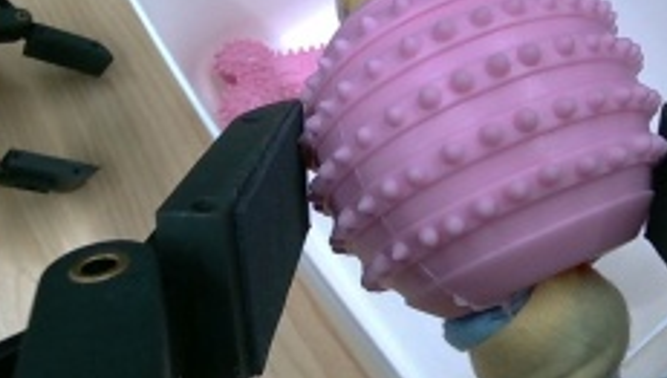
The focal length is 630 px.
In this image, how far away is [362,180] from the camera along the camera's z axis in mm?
89

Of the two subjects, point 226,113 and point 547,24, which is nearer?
point 547,24

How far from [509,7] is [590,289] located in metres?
0.041

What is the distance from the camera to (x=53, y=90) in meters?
0.377

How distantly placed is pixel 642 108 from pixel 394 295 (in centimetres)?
23.5

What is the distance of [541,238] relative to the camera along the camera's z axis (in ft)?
0.263

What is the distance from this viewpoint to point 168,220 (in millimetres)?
74

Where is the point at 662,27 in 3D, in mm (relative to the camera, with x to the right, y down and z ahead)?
(138, -67, 242)

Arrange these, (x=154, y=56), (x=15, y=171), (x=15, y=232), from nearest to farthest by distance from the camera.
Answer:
(x=15, y=171), (x=15, y=232), (x=154, y=56)

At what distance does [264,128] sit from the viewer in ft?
0.312

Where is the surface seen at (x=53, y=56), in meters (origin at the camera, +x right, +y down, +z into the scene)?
(-0.147, -0.072, 0.355)

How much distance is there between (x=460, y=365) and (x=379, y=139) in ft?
0.760

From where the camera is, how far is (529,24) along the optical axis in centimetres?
8.3

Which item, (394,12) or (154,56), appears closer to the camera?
(394,12)

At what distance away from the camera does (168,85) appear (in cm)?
37.2

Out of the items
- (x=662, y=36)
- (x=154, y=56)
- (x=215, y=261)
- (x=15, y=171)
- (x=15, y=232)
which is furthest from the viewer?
(x=154, y=56)

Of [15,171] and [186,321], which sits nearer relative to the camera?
[186,321]

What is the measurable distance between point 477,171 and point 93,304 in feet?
0.149

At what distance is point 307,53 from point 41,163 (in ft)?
0.447

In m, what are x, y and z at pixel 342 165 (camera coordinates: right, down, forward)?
(0.002, -0.003, 0.090)

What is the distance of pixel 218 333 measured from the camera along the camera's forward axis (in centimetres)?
7.8

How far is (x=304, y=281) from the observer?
0.321 meters
